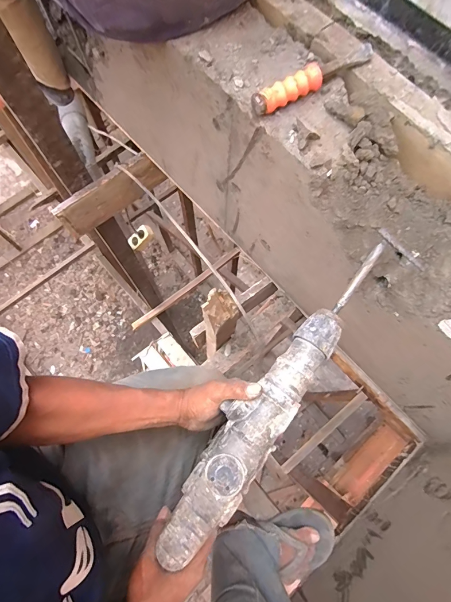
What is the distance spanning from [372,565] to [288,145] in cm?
68.4

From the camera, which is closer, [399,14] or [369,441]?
[399,14]

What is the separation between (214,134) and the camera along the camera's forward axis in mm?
596

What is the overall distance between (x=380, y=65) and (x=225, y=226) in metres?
0.436

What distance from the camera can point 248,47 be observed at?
520mm

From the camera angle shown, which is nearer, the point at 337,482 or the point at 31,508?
the point at 31,508

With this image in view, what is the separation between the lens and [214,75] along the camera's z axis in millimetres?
502

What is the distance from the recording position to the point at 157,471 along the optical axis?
51.1 cm

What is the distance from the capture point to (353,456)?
178.9cm

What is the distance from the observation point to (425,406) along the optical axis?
2.174ft

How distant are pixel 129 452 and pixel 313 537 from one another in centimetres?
42.3

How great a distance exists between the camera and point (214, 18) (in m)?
0.535

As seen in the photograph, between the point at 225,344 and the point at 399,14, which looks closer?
the point at 225,344

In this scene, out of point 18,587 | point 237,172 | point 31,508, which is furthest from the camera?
point 237,172

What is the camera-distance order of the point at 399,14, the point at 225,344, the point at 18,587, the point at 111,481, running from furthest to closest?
the point at 399,14 → the point at 225,344 → the point at 111,481 → the point at 18,587

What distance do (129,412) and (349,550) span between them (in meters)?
0.519

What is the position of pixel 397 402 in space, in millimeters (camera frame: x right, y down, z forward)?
(380, 224, 741)

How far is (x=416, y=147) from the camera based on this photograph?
0.500m

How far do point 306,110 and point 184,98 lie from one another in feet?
0.744

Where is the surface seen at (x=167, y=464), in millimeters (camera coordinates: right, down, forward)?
(-91, 255, 526)

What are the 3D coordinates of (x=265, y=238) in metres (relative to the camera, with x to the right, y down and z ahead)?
(0.084, -0.131, 0.711)

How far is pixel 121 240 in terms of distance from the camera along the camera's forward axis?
4.194 ft

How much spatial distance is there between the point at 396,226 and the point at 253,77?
0.308m
